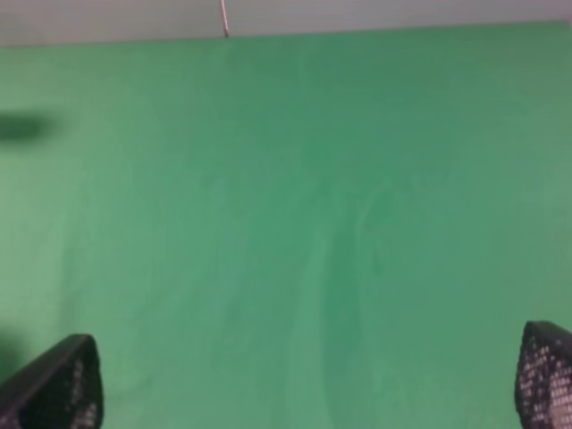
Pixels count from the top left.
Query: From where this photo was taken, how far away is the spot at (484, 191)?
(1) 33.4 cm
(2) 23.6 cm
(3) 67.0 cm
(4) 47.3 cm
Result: 4
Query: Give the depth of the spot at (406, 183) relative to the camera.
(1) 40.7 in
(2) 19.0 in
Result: 2
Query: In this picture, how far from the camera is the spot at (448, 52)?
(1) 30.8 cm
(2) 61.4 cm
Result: 2
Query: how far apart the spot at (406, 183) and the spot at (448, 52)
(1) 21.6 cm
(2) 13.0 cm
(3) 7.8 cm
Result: 1
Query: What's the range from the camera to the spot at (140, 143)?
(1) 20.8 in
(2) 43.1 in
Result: 1
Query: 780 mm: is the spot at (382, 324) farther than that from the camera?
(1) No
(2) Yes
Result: 1
